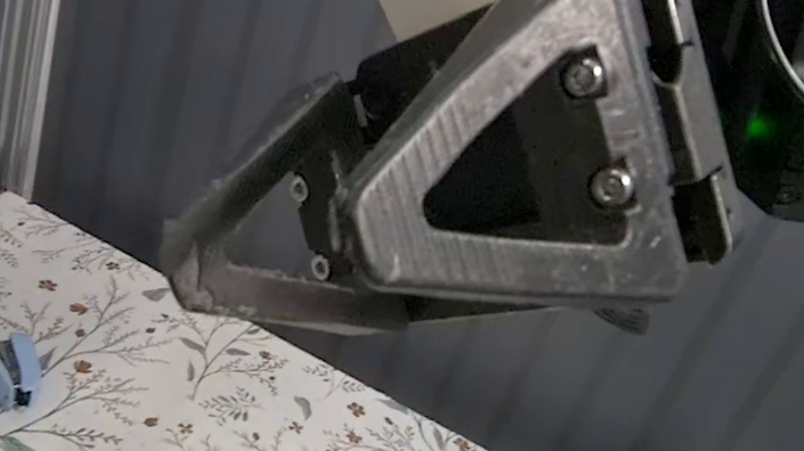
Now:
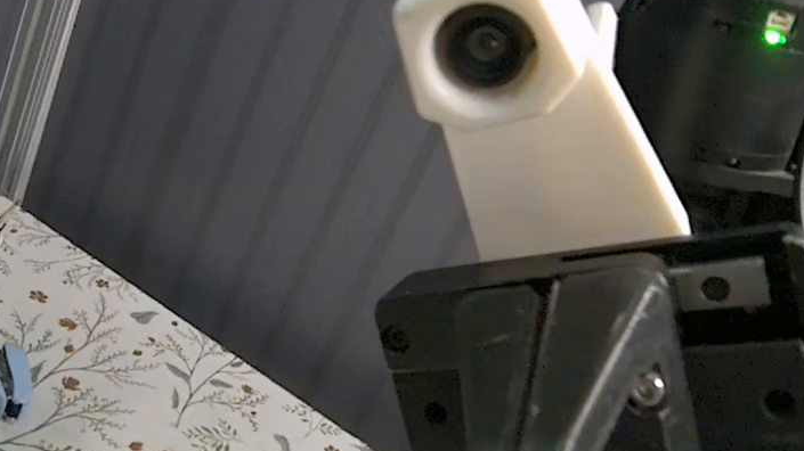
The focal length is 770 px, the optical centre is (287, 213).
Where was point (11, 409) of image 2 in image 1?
[21, 397]
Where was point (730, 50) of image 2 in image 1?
moved
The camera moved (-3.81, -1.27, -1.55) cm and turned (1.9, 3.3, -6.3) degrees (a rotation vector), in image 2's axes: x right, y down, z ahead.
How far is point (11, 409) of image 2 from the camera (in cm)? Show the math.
Same point in image 1: (21, 397)
Lens distortion: small, but non-square pixels can throw off triangulation
Depth ≈ 54.5 cm
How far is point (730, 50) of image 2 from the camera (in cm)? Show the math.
Same point in image 1: it moved, so can't triangulate
Depth ≈ 23.6 cm
